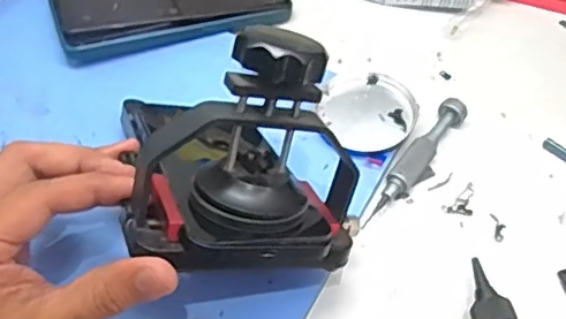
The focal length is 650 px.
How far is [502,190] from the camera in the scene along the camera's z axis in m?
0.391

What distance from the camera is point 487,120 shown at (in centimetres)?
42.3

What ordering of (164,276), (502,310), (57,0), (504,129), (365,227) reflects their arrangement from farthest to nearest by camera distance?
(57,0)
(504,129)
(365,227)
(502,310)
(164,276)

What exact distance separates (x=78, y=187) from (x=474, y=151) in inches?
9.46

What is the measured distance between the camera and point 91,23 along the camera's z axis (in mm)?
448

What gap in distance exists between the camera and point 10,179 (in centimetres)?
30.1

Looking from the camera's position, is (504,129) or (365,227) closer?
(365,227)

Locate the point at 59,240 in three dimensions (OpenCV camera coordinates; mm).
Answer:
(-127, 46, 372)

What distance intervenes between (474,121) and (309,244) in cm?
17.8

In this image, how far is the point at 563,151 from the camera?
1.322 ft

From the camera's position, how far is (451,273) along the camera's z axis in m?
0.363

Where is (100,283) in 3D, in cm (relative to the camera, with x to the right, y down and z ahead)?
(-7.7, 5.3, 27.7)

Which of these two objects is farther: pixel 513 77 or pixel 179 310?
pixel 513 77

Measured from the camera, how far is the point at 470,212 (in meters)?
0.382

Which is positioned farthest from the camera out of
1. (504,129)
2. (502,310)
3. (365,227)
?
(504,129)

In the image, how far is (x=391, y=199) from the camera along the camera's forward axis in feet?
1.259

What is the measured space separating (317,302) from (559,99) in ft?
0.716

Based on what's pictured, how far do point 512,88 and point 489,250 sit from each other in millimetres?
127

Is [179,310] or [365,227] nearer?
[179,310]

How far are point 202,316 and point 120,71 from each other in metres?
0.195

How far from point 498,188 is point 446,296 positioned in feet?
0.264

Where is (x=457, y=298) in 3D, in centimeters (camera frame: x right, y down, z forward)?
(9.6, 7.7, 35.3)

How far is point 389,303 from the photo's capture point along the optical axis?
1.157 ft
